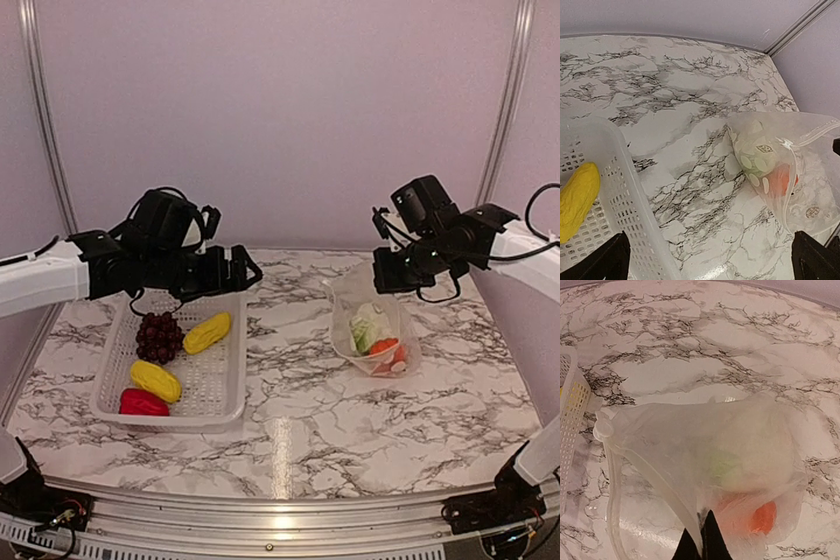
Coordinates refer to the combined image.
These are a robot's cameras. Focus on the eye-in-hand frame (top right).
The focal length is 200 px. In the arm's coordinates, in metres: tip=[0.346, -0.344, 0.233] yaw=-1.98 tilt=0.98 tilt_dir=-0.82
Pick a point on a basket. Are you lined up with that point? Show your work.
Basket: at (629, 192)
Where the gripper would land, going straight down: (652, 236)
Gap right in the image ≈ -0.026 m
Gap up in the image ≈ 0.048 m
Image right, in the arm's axes = (cos(yaw), sin(yaw)) = (cos(-1.98), sin(-1.98)) = (-0.398, -0.917)
Image up, in the arm's axes = (-sin(yaw), cos(yaw)) = (0.917, -0.398)
Move = gap right × image right + gap up × image up = -0.026 × (-0.398, -0.917) + 0.048 × (0.917, -0.398) = (0.054, 0.005) m
Target = tip + move = (0.346, -0.344) + (0.054, 0.005) = (0.400, -0.339) m
Distance to move = √(0.054² + 0.005²) = 0.054 m
Lined up (within 0.02 m)? 0.054 ≥ 0.02, so no
